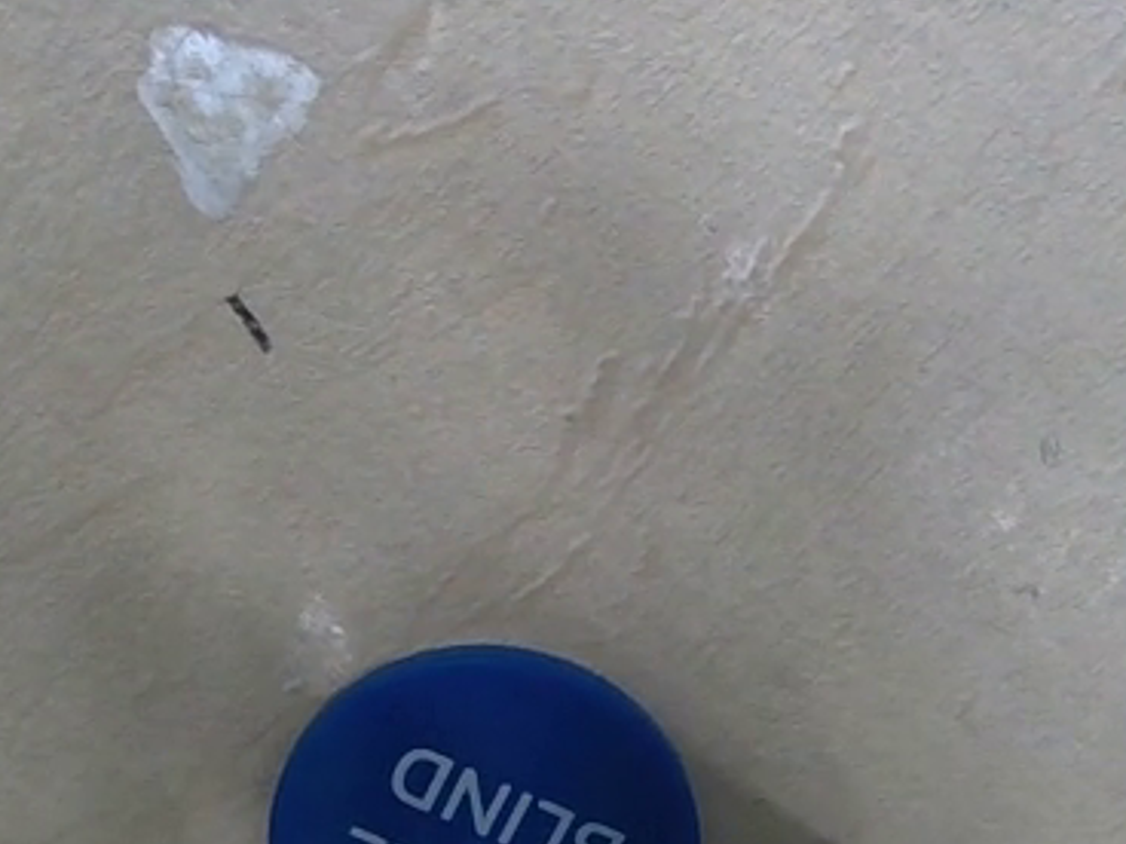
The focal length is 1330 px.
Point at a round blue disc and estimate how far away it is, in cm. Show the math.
Position in the image: (478, 821)
Opposite edges: (270, 842), (699, 842)
Apparent size = 699 − 270 = 429 px
True size ≈ 4.8 cm
Distance from the camera = focal length × true size ÷ apparent size = 1330 × 4.8 ÷ 429 = 14.9 cm
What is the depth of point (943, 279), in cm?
13.4
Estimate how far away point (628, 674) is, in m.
0.147
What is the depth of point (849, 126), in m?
0.130
